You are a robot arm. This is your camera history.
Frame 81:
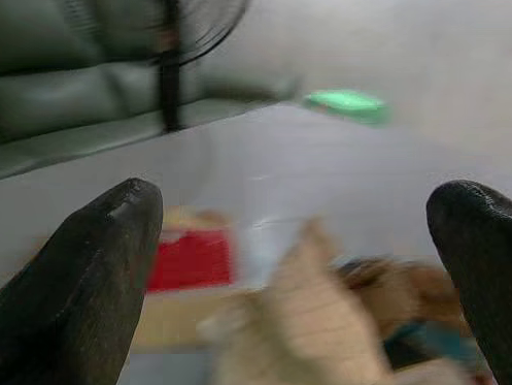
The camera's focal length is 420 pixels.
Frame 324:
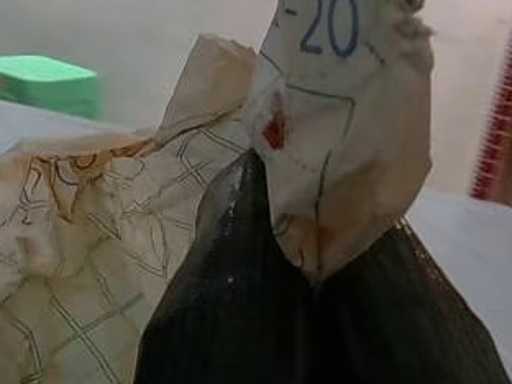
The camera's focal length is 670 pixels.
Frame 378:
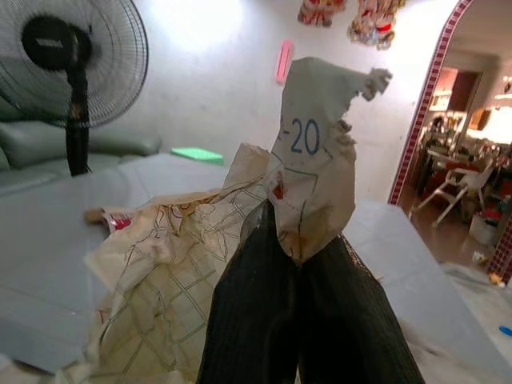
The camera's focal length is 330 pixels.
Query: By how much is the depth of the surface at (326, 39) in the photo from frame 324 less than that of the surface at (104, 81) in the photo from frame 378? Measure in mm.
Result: 810
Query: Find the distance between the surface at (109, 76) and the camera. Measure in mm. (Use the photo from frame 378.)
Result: 872
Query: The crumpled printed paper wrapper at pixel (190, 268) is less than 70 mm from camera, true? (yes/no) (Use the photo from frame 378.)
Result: No.
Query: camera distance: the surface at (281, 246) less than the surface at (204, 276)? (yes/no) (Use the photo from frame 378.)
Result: Yes.
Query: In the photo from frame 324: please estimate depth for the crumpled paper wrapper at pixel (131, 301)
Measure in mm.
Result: 110
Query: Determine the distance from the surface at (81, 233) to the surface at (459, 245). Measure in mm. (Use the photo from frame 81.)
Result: 75
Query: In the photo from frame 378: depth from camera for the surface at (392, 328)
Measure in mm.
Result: 59
